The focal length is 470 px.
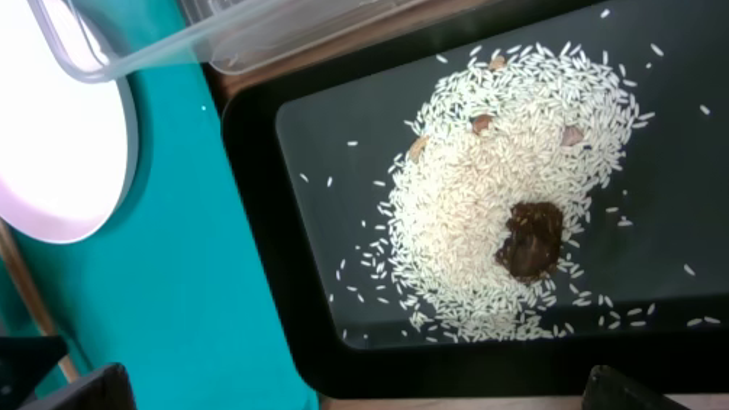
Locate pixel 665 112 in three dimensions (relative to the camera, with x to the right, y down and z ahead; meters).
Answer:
(0.140, -0.043, 0.221)

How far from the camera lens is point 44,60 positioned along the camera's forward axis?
13.25 inches

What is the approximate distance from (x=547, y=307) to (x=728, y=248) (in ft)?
0.291

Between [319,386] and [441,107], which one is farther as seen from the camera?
[319,386]

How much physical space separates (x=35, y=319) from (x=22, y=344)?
0.211ft

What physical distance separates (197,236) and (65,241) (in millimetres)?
114

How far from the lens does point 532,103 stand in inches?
9.39

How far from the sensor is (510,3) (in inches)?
8.97

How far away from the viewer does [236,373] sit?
356 millimetres

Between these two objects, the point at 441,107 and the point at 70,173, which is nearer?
the point at 441,107

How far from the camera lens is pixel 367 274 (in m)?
0.295

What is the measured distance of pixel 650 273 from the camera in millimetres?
240

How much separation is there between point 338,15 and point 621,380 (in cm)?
22.5

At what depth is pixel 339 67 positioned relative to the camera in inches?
10.37

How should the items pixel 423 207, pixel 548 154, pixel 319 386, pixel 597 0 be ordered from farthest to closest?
pixel 319 386, pixel 423 207, pixel 548 154, pixel 597 0

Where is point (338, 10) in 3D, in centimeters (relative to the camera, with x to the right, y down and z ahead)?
(-1.4, -10.2, 25.0)

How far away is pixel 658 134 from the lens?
224 millimetres

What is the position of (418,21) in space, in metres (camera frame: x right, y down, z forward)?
(0.028, -0.096, 0.248)

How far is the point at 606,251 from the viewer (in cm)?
24.4

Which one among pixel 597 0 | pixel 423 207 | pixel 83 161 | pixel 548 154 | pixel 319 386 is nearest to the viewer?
pixel 597 0

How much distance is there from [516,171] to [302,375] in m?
0.178

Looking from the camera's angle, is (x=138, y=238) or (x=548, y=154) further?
(x=138, y=238)

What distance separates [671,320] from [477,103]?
0.151 metres
